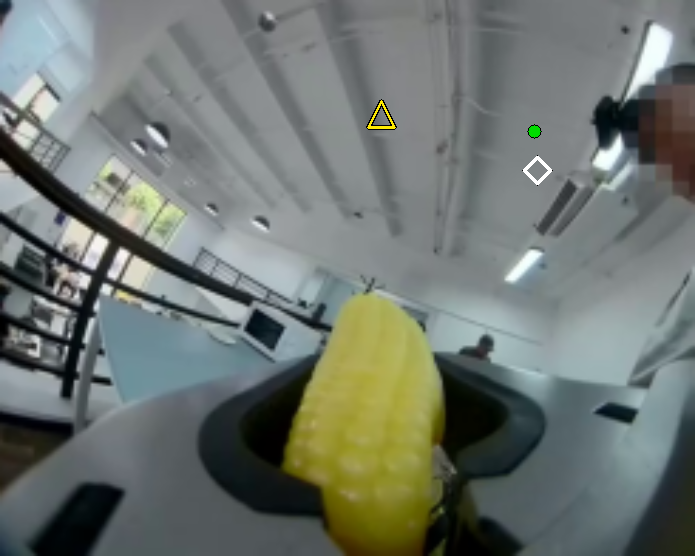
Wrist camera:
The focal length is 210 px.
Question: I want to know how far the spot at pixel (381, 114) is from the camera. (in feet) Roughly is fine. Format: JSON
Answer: {"answer_ft": 8}

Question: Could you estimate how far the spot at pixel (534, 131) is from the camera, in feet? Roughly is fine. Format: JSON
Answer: {"answer_ft": 4}

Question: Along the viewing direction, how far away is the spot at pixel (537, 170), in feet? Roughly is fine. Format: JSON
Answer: {"answer_ft": 6}

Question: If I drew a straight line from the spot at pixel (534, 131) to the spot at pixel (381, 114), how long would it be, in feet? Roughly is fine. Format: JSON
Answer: {"answer_ft": 6}

